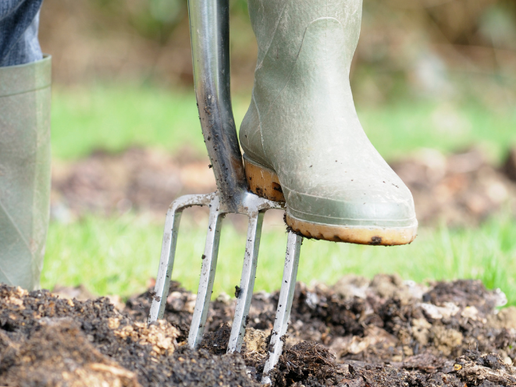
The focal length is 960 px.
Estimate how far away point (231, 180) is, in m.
1.163
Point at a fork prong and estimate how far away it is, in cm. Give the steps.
Pixel: (207, 275)
Edge pixels: (194, 346), (218, 198)
Apparent span = √((218 - 194)² + (346 - 198)²) = 150 px
Actual span ≈ 18.1 cm
Distance from the camera = focal length · actual span / apparent span = 960 · 18.1 / 150 = 115.8 cm
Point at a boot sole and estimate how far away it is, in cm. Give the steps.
Pixel: (318, 230)
Edge pixels: (247, 182), (409, 243)
Apparent span = √((409 - 247)² + (243 - 182)²) = 173 px
Actual span ≈ 19.0 cm
Distance from the camera = focal length · actual span / apparent span = 960 · 19.0 / 173 = 105.4 cm
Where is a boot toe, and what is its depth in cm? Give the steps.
Pixel: (354, 214)
Edge pixels: (286, 210), (416, 219)
Apparent span = √((416 - 286)² + (219 - 210)²) = 130 px
Actual span ≈ 14.1 cm
Distance from the camera = focal length · actual span / apparent span = 960 · 14.1 / 130 = 104.1 cm
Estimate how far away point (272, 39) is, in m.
1.124
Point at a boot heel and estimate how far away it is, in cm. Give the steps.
Pixel: (263, 181)
Edge pixels: (243, 156), (282, 201)
Apparent span = √((282 - 243)² + (201 - 156)²) = 60 px
Actual span ≈ 7.2 cm
Distance from the camera = focal length · actual span / apparent span = 960 · 7.2 / 60 = 115.2 cm
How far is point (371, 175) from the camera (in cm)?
107.4
